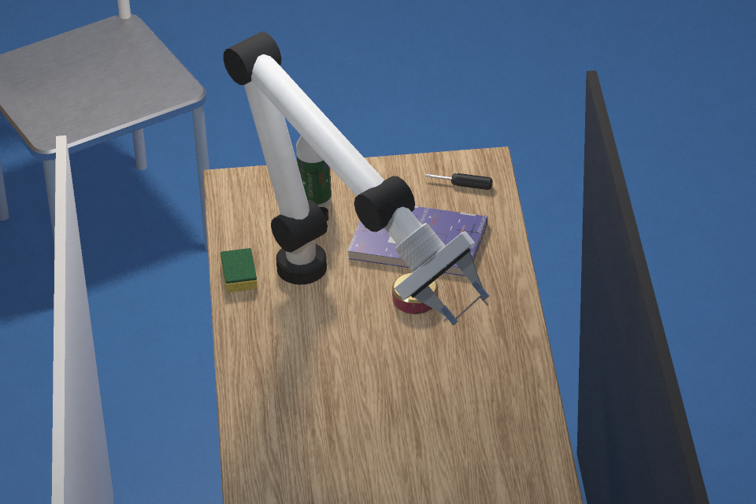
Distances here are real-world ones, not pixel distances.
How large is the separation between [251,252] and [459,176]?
0.46 metres

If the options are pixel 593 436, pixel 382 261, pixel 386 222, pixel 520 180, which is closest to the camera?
pixel 386 222

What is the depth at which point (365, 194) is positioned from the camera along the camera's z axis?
14.841 feet

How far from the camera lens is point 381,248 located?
497.3 centimetres

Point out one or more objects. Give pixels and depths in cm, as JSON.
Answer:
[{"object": "sponge", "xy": [239, 270], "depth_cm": 492.2}]

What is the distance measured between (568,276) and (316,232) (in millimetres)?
1514

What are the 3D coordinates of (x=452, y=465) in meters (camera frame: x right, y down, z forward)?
(0.128, 0.368, 4.544)

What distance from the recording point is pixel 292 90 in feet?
15.34

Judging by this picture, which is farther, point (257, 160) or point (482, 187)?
point (257, 160)

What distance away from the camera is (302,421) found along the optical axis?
464.0 centimetres

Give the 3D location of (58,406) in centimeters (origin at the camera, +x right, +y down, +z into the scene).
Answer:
(-54.9, 26.6, 454.0)

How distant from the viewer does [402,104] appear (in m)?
6.83

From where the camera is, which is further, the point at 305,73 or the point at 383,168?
the point at 305,73

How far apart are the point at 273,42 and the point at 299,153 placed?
345 millimetres

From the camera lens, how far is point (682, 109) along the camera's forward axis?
22.246 ft

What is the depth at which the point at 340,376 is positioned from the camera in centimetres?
473.0

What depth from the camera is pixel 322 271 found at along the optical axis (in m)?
4.93

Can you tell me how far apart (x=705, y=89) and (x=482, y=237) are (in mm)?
1977
